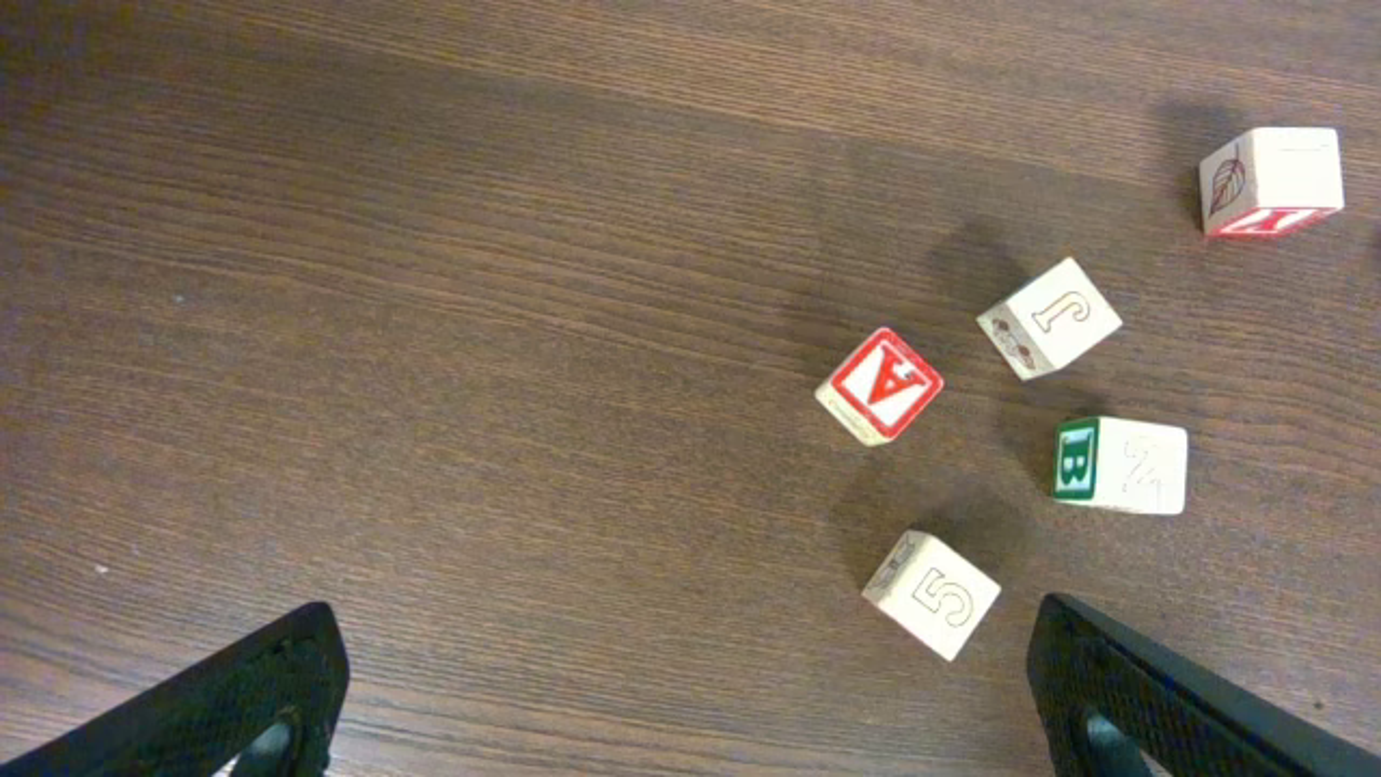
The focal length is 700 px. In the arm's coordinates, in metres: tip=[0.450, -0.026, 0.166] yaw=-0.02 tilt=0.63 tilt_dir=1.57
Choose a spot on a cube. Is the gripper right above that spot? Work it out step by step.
Cube: at (1274, 173)
Going straight down, the gripper lands at: (695, 558)
Gap right in the picture ~ 0.210 m
Gap up in the picture ~ 0.141 m
Picture right, in the arm's axes = (cos(yaw), sin(yaw)) = (cos(-0.02), sin(-0.02)) = (1.000, -0.020)
Picture up, in the arm's axes = (-sin(yaw), cos(yaw)) = (0.020, 1.000)
Move = gap right * picture right + gap up * picture up = 0.210 * (1.000, -0.020) + 0.141 * (0.020, 1.000) = (0.213, 0.137) m
Target = tip + move = (0.450, -0.026) + (0.213, 0.137) = (0.663, 0.111) m
Length of the move = sqrt(0.213**2 + 0.137**2) = 0.253 m
Lined up (within 0.02 m)? 0.253 >= 0.02, so no
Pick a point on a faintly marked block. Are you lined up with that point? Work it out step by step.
Faintly marked block: at (1051, 320)
Going straight down, the gripper lands at: (695, 558)
Gap right in the picture ~ 0.125 m
Gap up in the picture ~ 0.086 m
Picture right, in the arm's axes = (cos(yaw), sin(yaw)) = (cos(-0.02), sin(-0.02)) = (1.000, -0.020)
Picture up, in the arm's axes = (-sin(yaw), cos(yaw)) = (0.020, 1.000)
Move = gap right * picture right + gap up * picture up = 0.125 * (1.000, -0.020) + 0.086 * (0.020, 1.000) = (0.127, 0.083) m
Target = tip + move = (0.450, -0.026) + (0.127, 0.083) = (0.577, 0.057) m
Length of the move = sqrt(0.127**2 + 0.083**2) = 0.152 m
Lined up (within 0.02 m)? 0.152 >= 0.02, so no
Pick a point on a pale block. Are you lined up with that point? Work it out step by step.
Pale block: at (885, 385)
Going straight down, the gripper lands at: (695, 558)
Gap right in the picture ~ 0.066 m
Gap up in the picture ~ 0.061 m
Picture right, in the arm's axes = (cos(yaw), sin(yaw)) = (cos(-0.02), sin(-0.02)) = (1.000, -0.020)
Picture up, in the arm's axes = (-sin(yaw), cos(yaw)) = (0.020, 1.000)
Move = gap right * picture right + gap up * picture up = 0.066 * (1.000, -0.020) + 0.061 * (0.020, 1.000) = (0.067, 0.060) m
Target = tip + move = (0.450, -0.026) + (0.067, 0.060) = (0.517, 0.034) m
Length of the move = sqrt(0.067**2 + 0.060**2) = 0.090 m
Lined up (within 0.02 m)? 0.090 >= 0.02, so no
